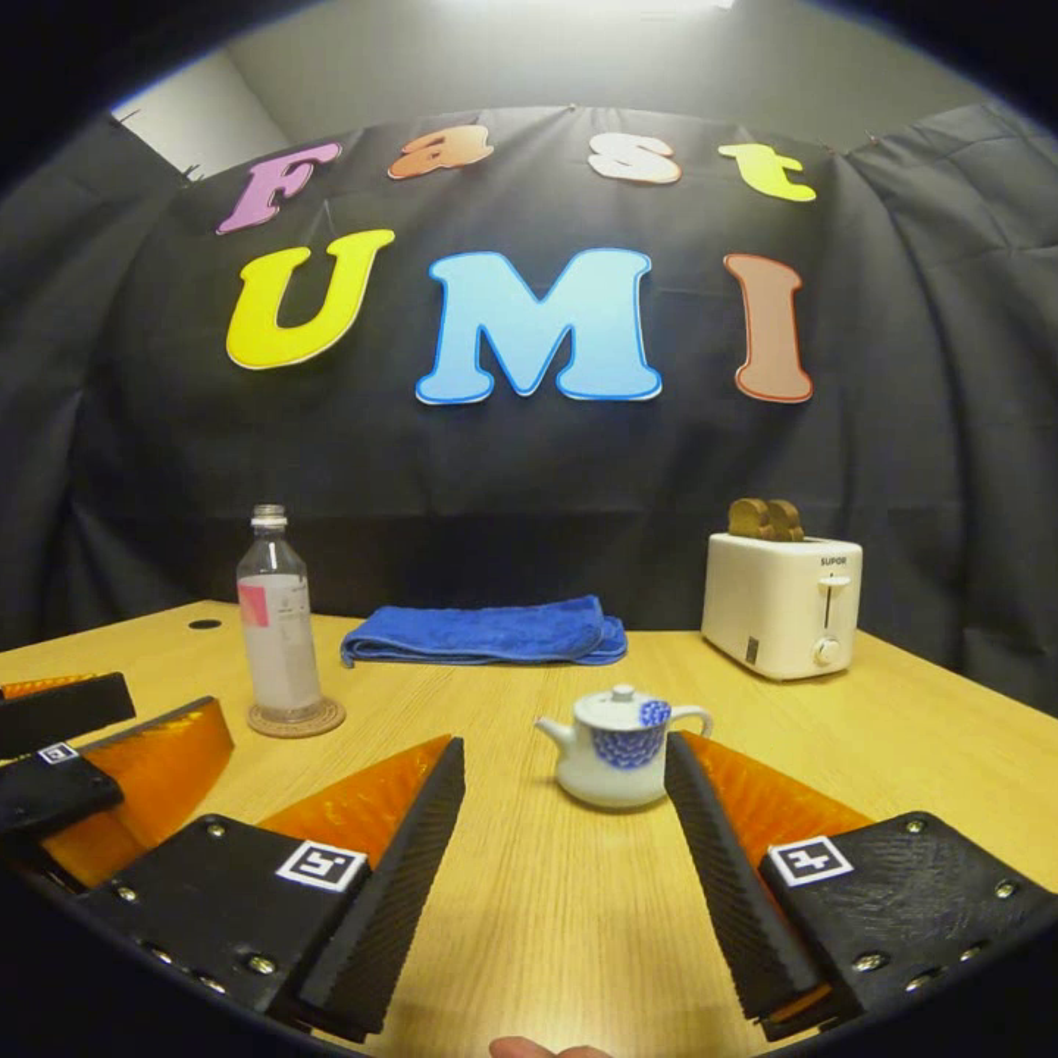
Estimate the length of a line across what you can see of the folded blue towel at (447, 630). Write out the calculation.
True size ≈ 34.8 cm
Opposite edges: (351, 631), (625, 630)
Apparent size = √((625 − 351)² + (631 − 630)²) = 274 px
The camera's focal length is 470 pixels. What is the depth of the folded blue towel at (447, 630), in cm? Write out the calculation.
Depth = focal length × true size / apparent size = 470 × 34.8 / 274 = 59.7 cm
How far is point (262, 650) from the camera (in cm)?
30.2
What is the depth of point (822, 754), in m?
0.295
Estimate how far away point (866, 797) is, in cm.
22.6
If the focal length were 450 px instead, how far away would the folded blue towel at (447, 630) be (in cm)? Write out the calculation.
Depth = focal length × true size / apparent size = 450 × 34.8 / 274 = 57.2 cm
